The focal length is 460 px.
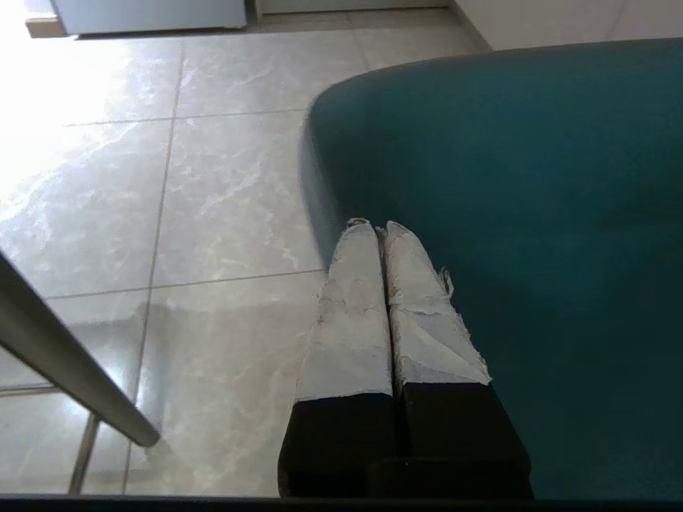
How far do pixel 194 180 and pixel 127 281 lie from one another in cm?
32.1

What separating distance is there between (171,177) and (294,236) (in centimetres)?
37.2

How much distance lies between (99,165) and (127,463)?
77.0 centimetres

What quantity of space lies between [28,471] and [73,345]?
0.370 meters

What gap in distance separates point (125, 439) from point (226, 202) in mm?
555

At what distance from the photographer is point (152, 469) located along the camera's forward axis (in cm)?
69.1

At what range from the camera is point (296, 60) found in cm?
152.4

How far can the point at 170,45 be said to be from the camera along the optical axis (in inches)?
61.57

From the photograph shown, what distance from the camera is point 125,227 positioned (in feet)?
3.355

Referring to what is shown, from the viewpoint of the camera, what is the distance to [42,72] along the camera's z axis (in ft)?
4.703

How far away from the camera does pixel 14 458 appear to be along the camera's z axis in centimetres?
69.3

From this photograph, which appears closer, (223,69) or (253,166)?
(253,166)

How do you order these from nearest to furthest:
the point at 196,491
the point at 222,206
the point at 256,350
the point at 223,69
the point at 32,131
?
the point at 196,491, the point at 256,350, the point at 222,206, the point at 32,131, the point at 223,69

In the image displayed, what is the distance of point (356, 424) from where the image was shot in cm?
7.3

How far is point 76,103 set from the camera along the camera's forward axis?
4.371ft

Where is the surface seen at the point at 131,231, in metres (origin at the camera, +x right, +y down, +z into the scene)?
(-0.461, -0.054, 1.017)

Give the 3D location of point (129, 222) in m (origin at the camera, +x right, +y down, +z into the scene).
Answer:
(-0.475, -0.076, 1.033)

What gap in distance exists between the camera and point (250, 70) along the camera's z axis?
4.865ft

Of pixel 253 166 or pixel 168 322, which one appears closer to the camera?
pixel 168 322

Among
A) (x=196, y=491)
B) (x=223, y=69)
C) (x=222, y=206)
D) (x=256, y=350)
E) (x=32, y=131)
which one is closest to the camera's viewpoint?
(x=196, y=491)

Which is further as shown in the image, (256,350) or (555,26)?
(555,26)

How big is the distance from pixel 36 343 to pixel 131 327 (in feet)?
1.462

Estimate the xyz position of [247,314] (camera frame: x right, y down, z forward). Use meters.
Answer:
(-0.178, 0.112, 0.879)
